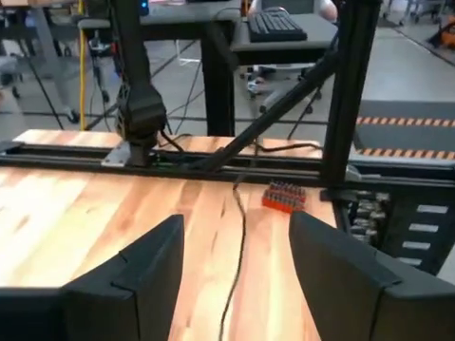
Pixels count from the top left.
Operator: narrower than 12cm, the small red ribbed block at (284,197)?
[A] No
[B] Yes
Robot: [B]
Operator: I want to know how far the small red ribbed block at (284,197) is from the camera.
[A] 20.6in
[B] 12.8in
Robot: [A]
